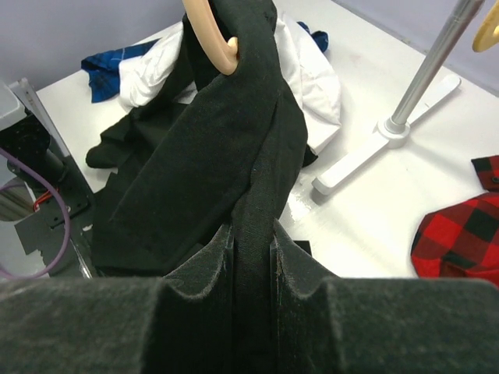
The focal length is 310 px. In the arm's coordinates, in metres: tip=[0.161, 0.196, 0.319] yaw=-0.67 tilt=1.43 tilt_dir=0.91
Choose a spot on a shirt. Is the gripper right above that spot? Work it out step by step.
Shirt: at (203, 157)
Going straight down, the gripper lands at: (252, 223)
Gap right in the image: about -0.015 m
Gap up in the image: about 0.008 m
Image right, in the arm's axes = (cos(yaw), sin(yaw)) = (cos(-0.67), sin(-0.67)) = (0.784, -0.621)
Image up, in the arm's axes = (-sin(yaw), cos(yaw)) = (0.621, 0.784)
Move = gap right * image right + gap up * image up = -0.015 * (0.784, -0.621) + 0.008 * (0.621, 0.784) = (-0.007, 0.016) m
Target = tip + move = (0.161, 0.196) + (-0.007, 0.016) = (0.154, 0.212) m
Length of the move = sqrt((-0.007)^2 + 0.016^2) = 0.017 m
Lined up (within 0.02 m)? 0.017 < 0.02, so yes
